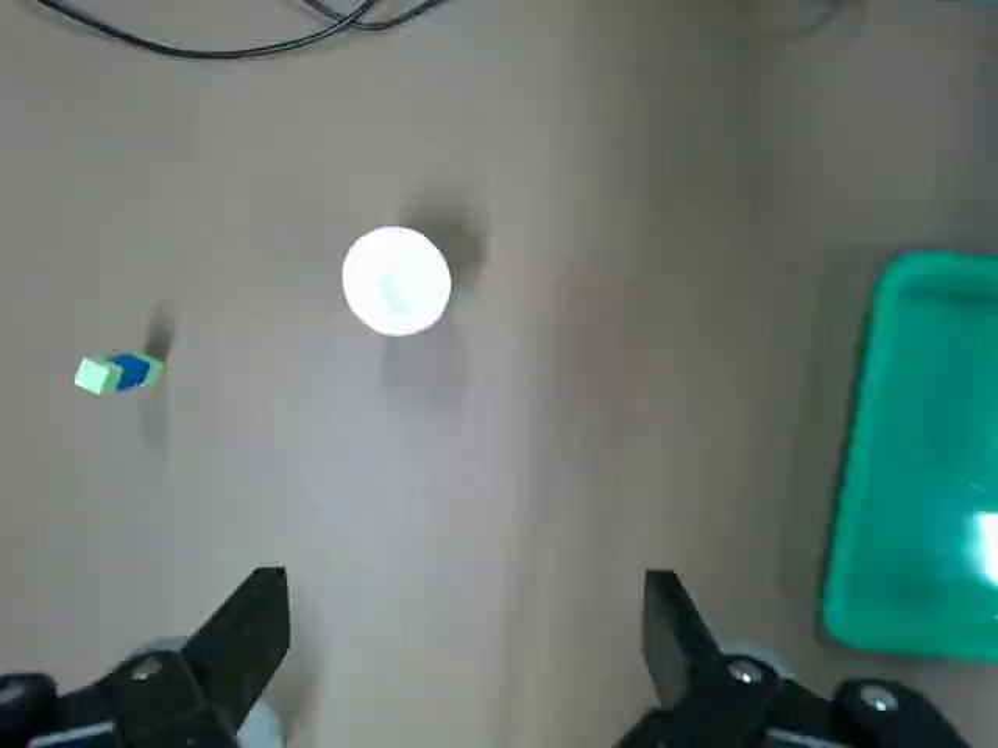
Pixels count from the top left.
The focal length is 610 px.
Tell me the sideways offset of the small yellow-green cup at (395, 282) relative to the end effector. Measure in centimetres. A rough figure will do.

7 cm left

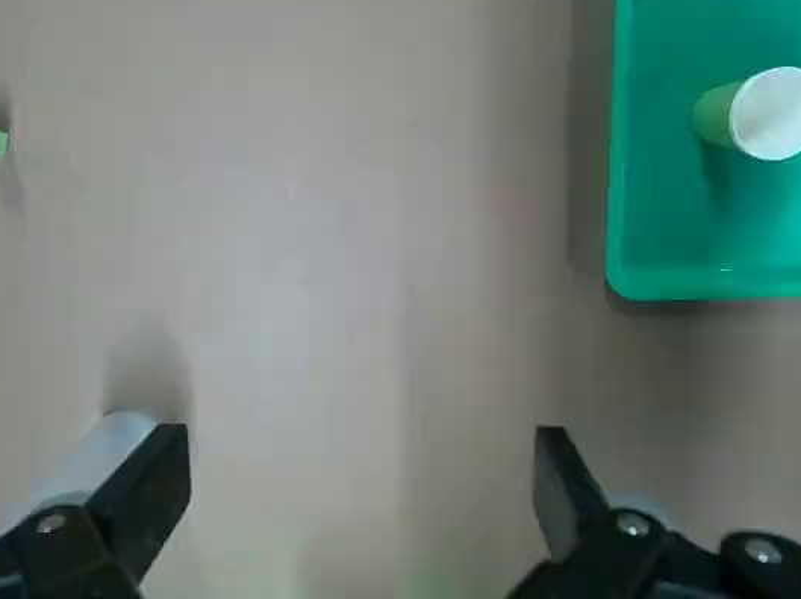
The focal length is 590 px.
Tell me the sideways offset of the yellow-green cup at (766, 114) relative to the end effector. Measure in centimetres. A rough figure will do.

29 cm right

